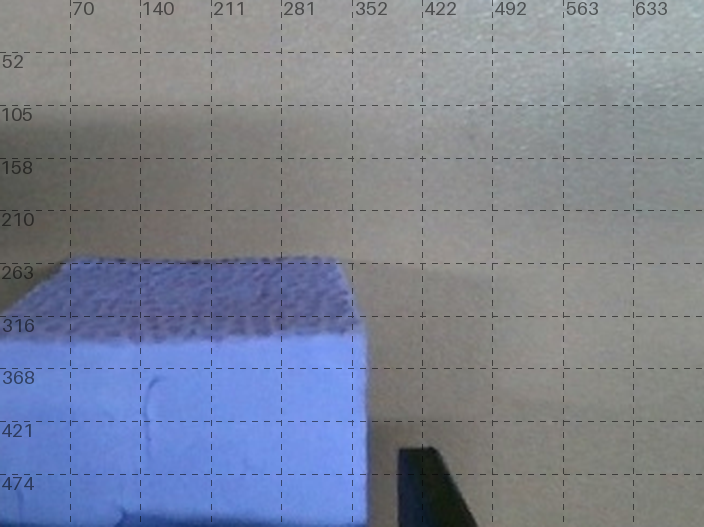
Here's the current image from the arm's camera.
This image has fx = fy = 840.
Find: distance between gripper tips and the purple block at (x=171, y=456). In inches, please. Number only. 1.8
